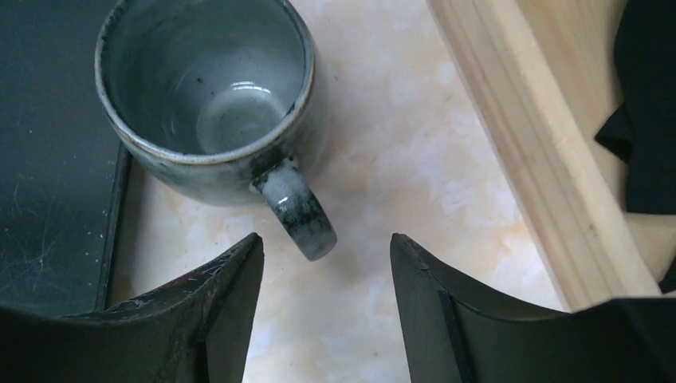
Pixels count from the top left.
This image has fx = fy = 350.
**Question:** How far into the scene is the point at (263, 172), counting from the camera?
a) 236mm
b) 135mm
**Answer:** b

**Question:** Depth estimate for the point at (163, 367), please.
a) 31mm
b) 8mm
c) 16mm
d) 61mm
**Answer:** d

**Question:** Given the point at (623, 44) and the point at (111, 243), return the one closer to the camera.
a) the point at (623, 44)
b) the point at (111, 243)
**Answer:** b

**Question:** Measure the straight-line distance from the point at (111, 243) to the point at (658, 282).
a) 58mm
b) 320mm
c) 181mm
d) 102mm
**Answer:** b

